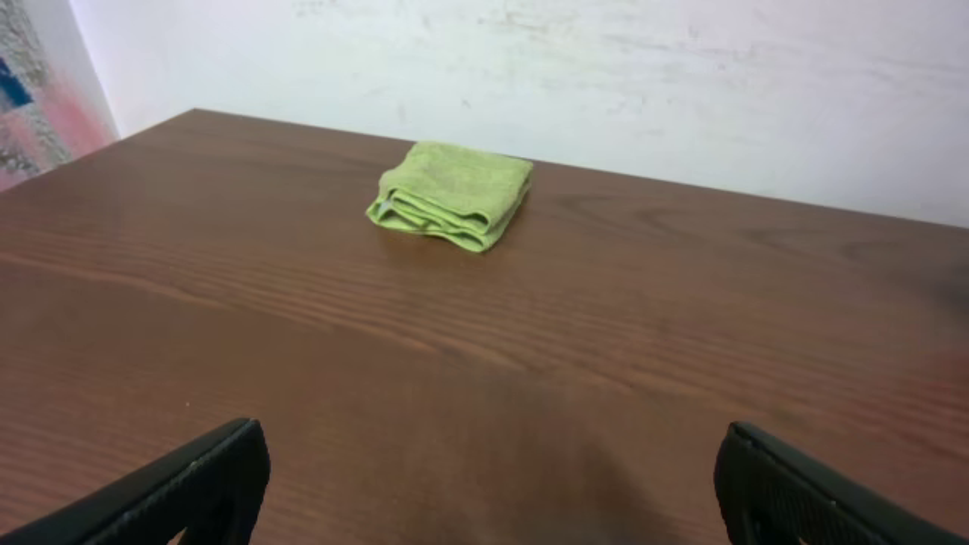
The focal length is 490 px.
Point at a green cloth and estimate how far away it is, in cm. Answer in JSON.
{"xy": [451, 191], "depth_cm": 46.2}
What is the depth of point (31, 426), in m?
0.269
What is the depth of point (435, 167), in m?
0.499
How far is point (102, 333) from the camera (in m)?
0.328
